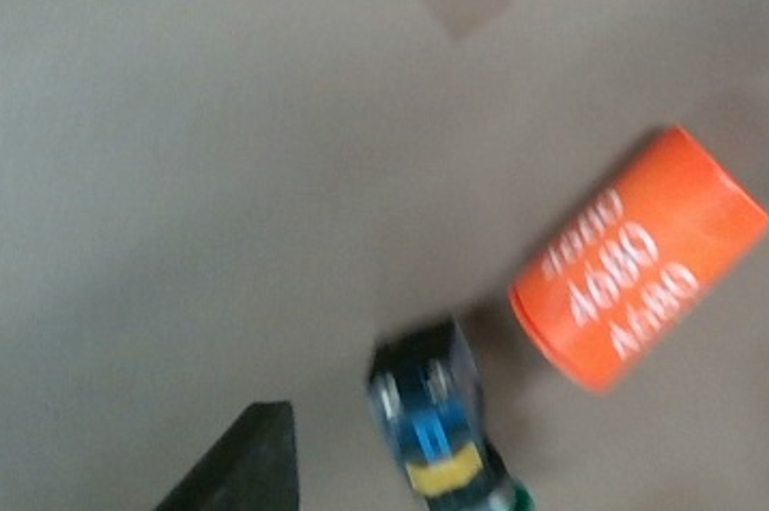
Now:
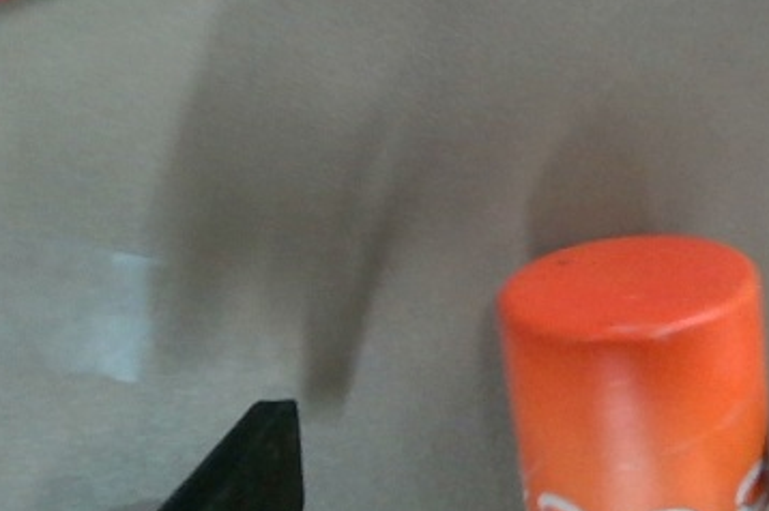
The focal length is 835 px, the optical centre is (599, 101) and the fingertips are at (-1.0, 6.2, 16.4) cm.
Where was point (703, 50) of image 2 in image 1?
out of view
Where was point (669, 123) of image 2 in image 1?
[761, 120]
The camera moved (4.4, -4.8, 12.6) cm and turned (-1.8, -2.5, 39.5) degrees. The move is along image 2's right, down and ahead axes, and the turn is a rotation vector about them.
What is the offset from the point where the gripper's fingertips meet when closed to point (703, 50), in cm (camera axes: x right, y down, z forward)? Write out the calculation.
Match in image 1: out of view, so can't triangulate
Estimated depth ≈ 16.7 cm
Right of the camera = (x − centre x) × depth ÷ focal length = (703 − 599) × 16.7 ÷ 835 = 2.1 cm
Down from the camera = (y − centre y) × depth ÷ focal length = (50 − 101) × 16.7 ÷ 835 = -1.0 cm
Offset = (right, down, depth) − fingertips = (2.1, -1.0, 16.7) − (-1.0, 6.2, 16.4) = (3.1, -7.2, 0.3) cm
Would the fingertips close on that exact spot? no
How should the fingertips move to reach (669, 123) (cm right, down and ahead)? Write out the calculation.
Match in image 1: (761, 120)
Lens distortion: small
With the camera's turn undone = (761, 120) rotated by (1.8, 2.5, -39.5) degrees = (763, -25)
Parallax in y = -25 − 123 = -148 px
Pixels from centre = -25 − 101 = -126 px
Depth = (focal length × move down − pixels from centre × move ahead) ÷ parallax = (835 × (-4.8) − (-126) × 12.6) ÷ (-148) = (-4008 − (-1587.6)) ÷ (-148) = -2420.4 ÷ (-148) = 16.4 cm
Right of the camera = (x − centre x) × depth ÷ focal length = (669 − 599) × 16.4 ÷ 835 = 1.4 cm
Down from the camera = (y − centre y) × depth ÷ focal length = (123 − 101) × 16.4 ÷ 835 = 0.4 cm
Offset = (right, down, depth) − fingertips = (1.4, 0.4, 16.4) − (-1.0, 6.2, 16.4) = (2.4, -5.8, 0.0) cm
Would the fingertips close on that exact spot? no
